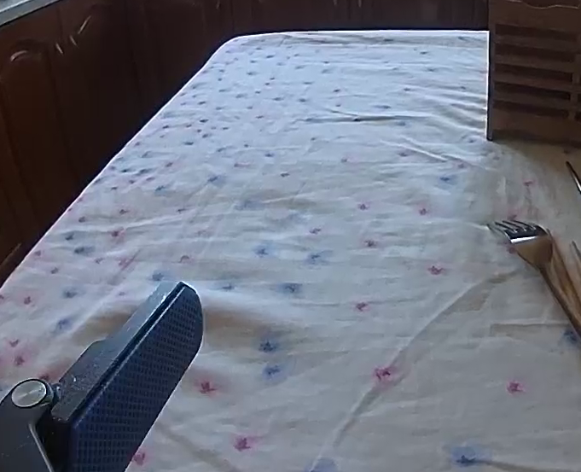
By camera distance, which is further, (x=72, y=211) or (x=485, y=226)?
(x=72, y=211)

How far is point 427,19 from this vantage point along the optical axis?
1328 millimetres

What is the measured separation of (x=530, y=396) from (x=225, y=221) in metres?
0.209

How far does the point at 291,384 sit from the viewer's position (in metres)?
0.226

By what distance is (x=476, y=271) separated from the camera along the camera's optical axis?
0.881 feet

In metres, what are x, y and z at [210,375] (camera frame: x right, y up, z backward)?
(-0.038, -0.064, -0.235)

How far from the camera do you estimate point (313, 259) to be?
29.7 cm

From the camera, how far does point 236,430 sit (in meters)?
0.209

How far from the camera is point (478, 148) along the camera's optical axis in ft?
1.251

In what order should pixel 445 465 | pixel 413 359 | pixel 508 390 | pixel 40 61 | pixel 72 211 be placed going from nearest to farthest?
pixel 445 465 → pixel 508 390 → pixel 413 359 → pixel 72 211 → pixel 40 61

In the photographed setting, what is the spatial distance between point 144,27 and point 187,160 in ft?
4.232

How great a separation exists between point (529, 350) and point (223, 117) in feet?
1.134

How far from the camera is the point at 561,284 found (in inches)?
9.80

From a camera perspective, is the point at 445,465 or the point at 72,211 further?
the point at 72,211

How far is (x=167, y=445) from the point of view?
0.204m

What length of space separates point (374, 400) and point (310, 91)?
0.365 meters

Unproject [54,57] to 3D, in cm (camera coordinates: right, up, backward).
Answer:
(-61.4, 40.3, -117.9)

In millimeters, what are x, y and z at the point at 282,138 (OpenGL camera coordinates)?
(-7, 78, -424)

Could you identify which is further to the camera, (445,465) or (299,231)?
(299,231)

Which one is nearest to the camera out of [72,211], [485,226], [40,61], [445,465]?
[445,465]

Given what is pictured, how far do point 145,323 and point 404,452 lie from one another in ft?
0.438

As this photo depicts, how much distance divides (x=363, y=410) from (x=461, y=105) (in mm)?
335

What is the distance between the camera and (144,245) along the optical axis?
322 millimetres
